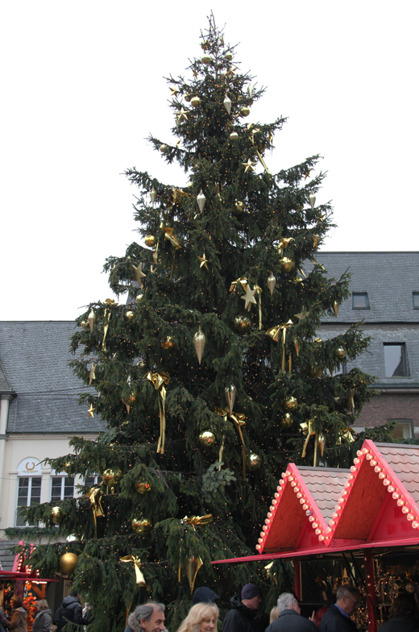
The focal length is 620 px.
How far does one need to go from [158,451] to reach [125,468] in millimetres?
654

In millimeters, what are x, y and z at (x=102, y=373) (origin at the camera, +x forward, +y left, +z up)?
(11273, 1954, -1054)

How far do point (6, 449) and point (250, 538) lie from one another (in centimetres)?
1426

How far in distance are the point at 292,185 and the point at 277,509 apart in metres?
6.94

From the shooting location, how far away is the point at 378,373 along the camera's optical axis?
22.0 m

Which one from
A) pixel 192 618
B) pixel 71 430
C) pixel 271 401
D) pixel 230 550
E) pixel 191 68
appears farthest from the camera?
pixel 71 430

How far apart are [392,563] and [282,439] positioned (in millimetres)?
4066

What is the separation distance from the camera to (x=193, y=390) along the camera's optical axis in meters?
11.1

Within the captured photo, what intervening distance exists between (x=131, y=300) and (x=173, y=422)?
498 cm

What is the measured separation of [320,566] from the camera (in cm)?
838

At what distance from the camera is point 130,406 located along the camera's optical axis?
10.6m

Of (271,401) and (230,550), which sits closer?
(230,550)

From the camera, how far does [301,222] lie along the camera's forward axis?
1248 cm

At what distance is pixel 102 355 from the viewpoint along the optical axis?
11211 mm

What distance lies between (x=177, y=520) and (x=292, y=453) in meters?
3.02

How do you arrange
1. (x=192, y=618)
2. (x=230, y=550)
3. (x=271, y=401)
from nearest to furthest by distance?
(x=192, y=618) → (x=230, y=550) → (x=271, y=401)

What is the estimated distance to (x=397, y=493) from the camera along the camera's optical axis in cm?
604

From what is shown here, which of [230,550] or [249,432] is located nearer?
[230,550]

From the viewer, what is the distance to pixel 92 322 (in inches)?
431

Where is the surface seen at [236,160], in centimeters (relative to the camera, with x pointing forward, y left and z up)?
(1259, -55, 319)

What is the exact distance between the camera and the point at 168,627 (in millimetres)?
8758

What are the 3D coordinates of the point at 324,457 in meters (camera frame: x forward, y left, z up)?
(10.31, -1.92, -2.37)

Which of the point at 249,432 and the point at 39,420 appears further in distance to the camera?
the point at 39,420
